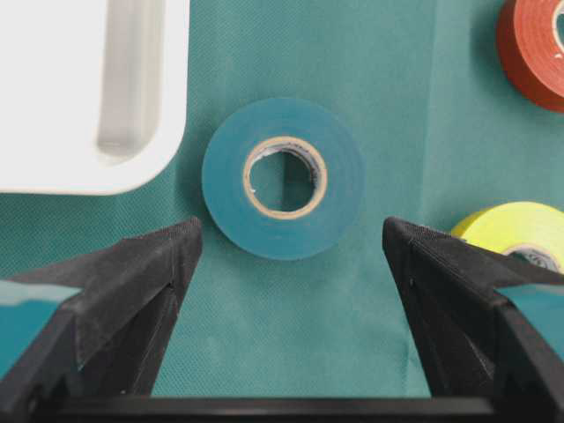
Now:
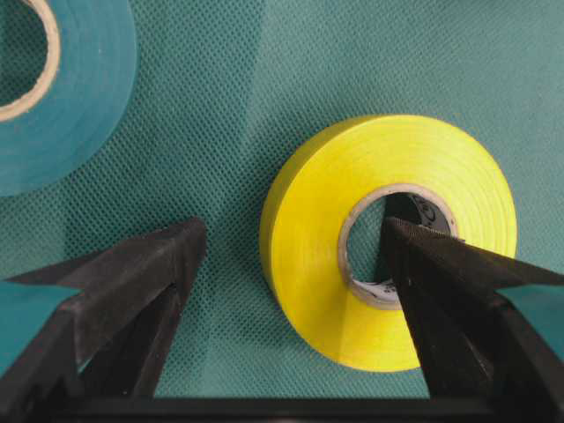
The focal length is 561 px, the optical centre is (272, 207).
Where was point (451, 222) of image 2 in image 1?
[558, 266]
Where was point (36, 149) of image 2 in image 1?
[315, 232]
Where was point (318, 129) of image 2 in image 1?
[463, 217]
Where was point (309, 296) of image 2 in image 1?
hidden
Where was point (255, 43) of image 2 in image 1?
[421, 169]
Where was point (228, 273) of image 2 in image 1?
hidden
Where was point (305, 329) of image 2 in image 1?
hidden
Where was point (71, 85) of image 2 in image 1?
[332, 197]
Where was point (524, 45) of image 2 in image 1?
out of view
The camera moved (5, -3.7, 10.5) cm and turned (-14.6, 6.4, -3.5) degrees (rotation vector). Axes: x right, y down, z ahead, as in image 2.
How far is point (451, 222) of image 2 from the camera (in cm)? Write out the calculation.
Match in image 1: (558, 266)
Lens distortion: small
Corrected for the turn = (558, 266) rotated by (14.6, -6.4, 3.5) degrees = (484, 138)
Parallax in y = 138 − 222 = -84 px
Pixels from centre = 138 − 207 = -69 px
Depth = (focal length × move down − pixels from centre × move ahead) ÷ parallax = (561 × (-3.7) − (-69) × 10.5) ÷ (-84) = (-2075.7 − (-724.5)) ÷ (-84) = -1351.2 ÷ (-84) = 16.1 cm
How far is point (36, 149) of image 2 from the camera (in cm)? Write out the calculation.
Match in image 1: (315, 232)
Lens distortion: small
Corrected for the turn = (315, 232) rotated by (14.6, -6.4, 3.5) degrees = (255, 88)
Parallax in x = 255 − 36 = 219 px
Pixels from centre = 255 − 272 = -17 px
Depth = (focal length × move right − pixels from centre × move ahead) ÷ parallax = (561 × 5 − (-17) × 10.5) ÷ 219 = (2805 − (-178.5)) ÷ 219 = 2983.5 ÷ 219 = 13.6 cm
